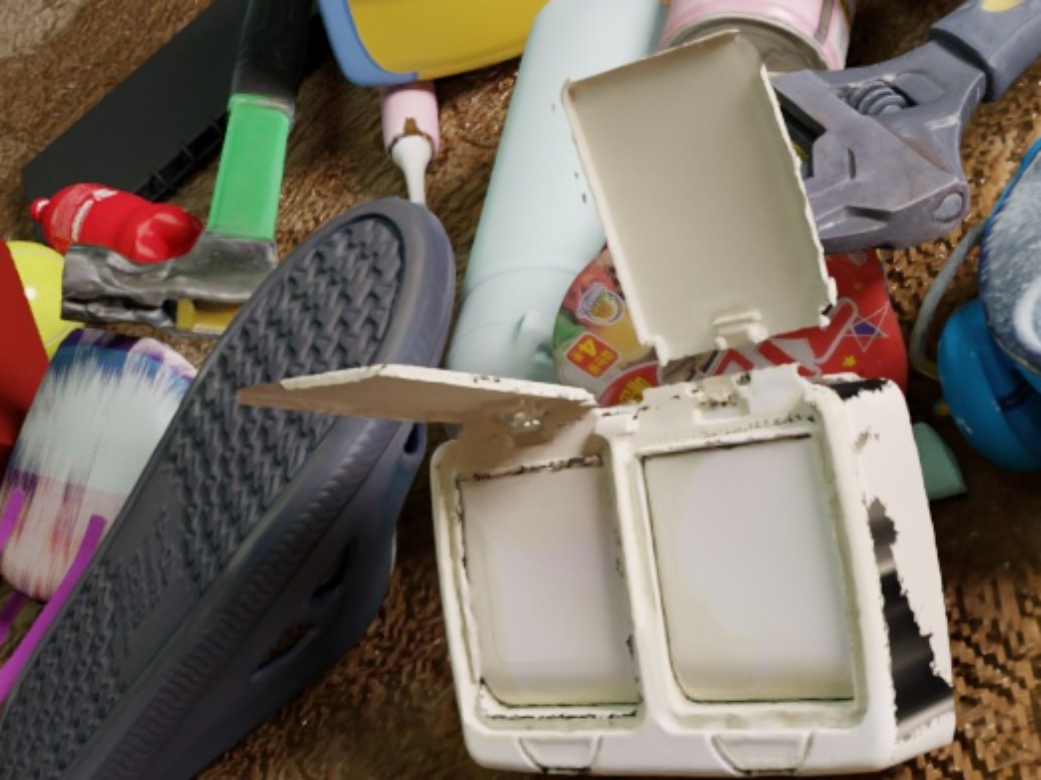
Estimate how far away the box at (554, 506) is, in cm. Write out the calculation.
Edge pixels: (581, 78), (877, 770)
Actual size ~ 18.8 cm
Size in pixels = sqrt((877 - 581)**2 + (770 - 78)**2) = 753 px
Focal length ~ 1830 px
Distance = focal length * actual size / size in pixels = 1830 * 18.8 / 753 = 45.7 cm
